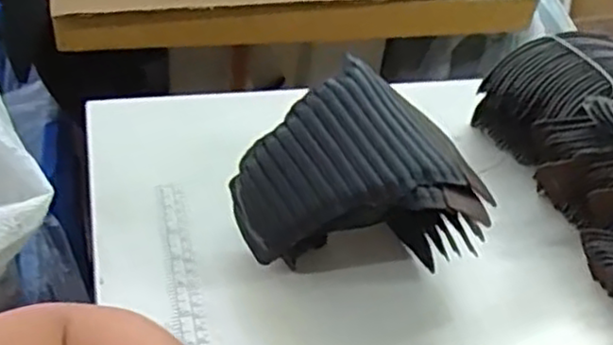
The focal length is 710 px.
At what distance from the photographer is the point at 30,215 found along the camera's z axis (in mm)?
461

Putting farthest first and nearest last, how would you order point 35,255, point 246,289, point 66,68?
point 66,68 → point 35,255 → point 246,289

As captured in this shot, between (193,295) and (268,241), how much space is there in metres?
0.07

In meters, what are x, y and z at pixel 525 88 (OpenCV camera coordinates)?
(0.182, -0.070, 0.594)

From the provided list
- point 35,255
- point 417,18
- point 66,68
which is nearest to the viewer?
point 35,255

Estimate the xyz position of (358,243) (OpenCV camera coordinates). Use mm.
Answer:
(39, 53, 533)

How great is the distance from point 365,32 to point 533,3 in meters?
0.20

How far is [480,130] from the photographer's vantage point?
660 millimetres

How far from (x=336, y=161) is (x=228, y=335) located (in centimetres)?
13.9

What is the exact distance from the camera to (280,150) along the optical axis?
463mm

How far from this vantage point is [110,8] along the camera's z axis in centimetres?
71.2

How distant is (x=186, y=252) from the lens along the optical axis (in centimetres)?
51.8

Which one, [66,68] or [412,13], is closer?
[412,13]

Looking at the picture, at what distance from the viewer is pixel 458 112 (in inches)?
26.51

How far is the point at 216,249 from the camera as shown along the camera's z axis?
52.2 centimetres

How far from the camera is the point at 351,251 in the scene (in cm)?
53.1

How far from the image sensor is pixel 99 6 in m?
0.72

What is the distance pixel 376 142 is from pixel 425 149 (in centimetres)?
3.4

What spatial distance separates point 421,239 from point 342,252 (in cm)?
6.0

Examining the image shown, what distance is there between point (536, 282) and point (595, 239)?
0.170 ft

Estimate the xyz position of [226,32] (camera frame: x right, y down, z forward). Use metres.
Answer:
(-0.085, -0.148, 0.756)

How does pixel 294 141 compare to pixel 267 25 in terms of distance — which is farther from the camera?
pixel 267 25

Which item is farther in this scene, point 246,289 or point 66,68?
point 66,68
